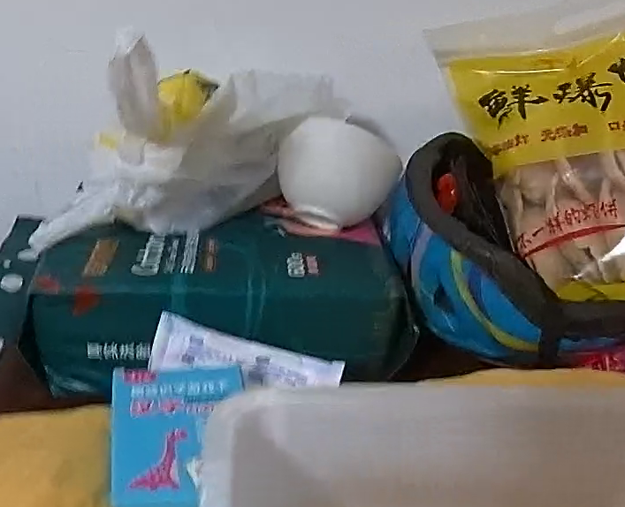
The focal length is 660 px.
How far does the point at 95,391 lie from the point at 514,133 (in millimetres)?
394

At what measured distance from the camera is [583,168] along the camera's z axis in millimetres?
496

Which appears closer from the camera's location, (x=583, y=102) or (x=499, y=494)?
(x=499, y=494)

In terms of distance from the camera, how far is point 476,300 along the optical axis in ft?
1.56

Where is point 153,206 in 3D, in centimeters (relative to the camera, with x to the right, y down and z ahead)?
(-12.0, -3.9, 49.6)

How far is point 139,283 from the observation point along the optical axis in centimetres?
45.1

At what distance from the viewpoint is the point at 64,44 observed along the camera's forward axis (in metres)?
0.55

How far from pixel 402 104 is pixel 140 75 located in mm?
310

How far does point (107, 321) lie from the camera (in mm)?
451

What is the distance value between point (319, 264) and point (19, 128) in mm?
325

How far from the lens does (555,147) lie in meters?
0.51

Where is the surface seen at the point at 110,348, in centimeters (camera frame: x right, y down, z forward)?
(-14.6, 6.6, 46.1)

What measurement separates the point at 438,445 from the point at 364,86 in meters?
0.38

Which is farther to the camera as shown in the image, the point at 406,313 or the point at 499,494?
the point at 406,313

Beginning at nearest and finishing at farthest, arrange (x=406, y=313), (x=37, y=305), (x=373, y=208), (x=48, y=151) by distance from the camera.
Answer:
(x=37, y=305), (x=406, y=313), (x=373, y=208), (x=48, y=151)

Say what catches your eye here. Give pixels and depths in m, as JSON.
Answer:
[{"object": "dark green tissue pack", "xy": [215, 301], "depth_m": 0.452}, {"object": "translucent white plastic bin", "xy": [480, 416], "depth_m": 0.293}, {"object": "yellow cloth", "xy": [2, 505], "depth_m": 0.332}, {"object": "pink dinosaur", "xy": [161, 470], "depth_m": 0.334}, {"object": "blue helmet", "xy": [471, 291], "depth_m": 0.473}, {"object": "yellow shrimp-cracker bag", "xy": [612, 161], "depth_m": 0.484}]

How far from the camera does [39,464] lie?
1.203ft

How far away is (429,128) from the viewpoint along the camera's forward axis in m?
0.60
